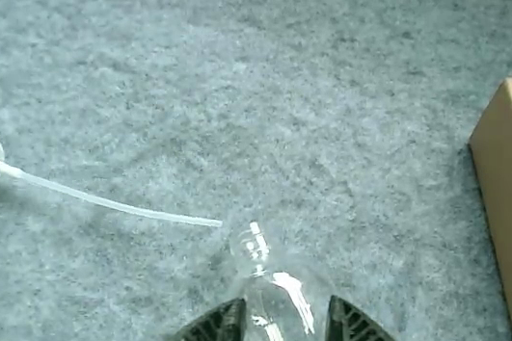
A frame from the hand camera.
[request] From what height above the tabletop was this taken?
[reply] approximately 171 mm
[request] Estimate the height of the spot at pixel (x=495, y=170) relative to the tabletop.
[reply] approximately 18 mm
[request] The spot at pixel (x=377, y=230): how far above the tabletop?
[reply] approximately 0 mm
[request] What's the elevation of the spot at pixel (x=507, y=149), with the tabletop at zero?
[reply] approximately 30 mm
